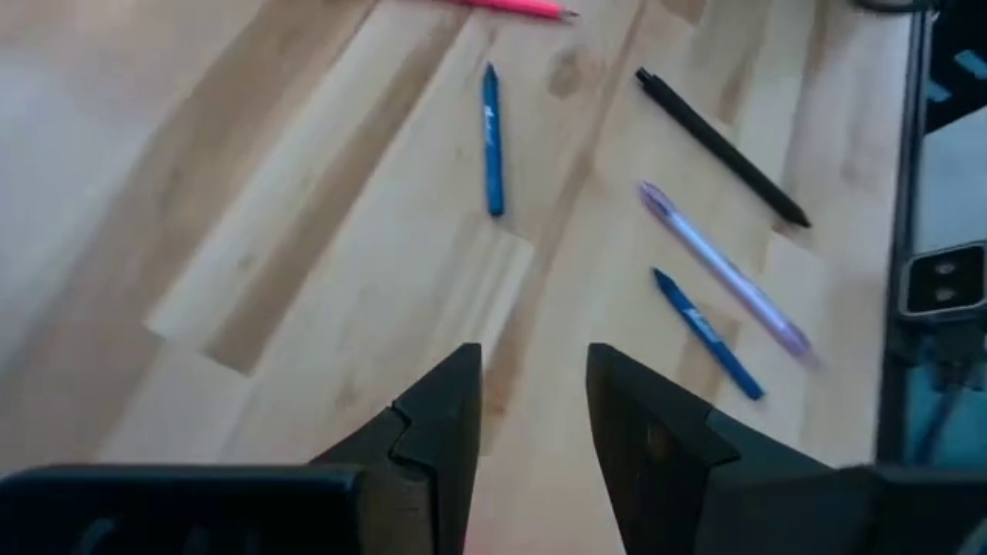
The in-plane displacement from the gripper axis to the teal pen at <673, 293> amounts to 8 cm right and 4 cm down.
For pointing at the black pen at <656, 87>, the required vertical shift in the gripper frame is up.
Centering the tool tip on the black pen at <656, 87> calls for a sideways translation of 9 cm right.
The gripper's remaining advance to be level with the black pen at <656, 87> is 23 cm.
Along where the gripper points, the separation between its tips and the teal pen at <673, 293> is 15 cm.
